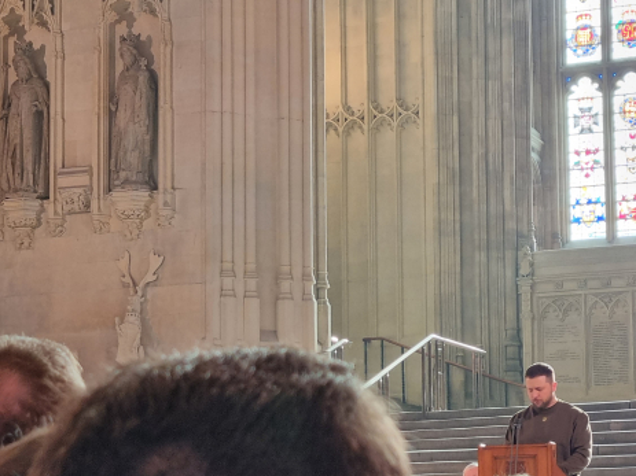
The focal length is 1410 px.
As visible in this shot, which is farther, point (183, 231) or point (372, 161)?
point (372, 161)

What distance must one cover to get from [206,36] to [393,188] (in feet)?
23.5

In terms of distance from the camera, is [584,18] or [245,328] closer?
[245,328]

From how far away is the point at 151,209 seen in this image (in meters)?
11.4

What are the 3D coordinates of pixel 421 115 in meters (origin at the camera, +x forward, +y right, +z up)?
(18.28, 1.33, 1.58)

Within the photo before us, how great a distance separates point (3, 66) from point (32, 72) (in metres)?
0.29

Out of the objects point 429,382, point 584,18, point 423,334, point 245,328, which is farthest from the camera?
point 584,18

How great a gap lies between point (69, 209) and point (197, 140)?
4.09 feet

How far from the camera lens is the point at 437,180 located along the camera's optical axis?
1813 cm

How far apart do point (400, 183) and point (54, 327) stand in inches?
295

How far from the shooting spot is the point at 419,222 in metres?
18.2

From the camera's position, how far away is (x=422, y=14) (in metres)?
18.5

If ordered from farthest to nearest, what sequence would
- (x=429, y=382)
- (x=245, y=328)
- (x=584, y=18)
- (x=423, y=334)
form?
(x=584, y=18), (x=423, y=334), (x=429, y=382), (x=245, y=328)

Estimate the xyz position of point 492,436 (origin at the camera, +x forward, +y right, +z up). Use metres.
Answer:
(12.08, 1.51, -1.72)

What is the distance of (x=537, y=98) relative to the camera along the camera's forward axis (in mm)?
21048

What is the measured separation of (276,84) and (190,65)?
72cm

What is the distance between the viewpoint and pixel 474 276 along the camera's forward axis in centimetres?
1839

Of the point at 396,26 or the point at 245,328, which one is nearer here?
the point at 245,328

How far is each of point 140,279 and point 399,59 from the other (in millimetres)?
8002

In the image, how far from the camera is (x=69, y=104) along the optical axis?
11.8m

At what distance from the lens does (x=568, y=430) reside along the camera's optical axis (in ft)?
26.4

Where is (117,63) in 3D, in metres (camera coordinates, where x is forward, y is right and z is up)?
(11.66, -1.63, 1.42)

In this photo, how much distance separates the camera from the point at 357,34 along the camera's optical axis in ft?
61.1
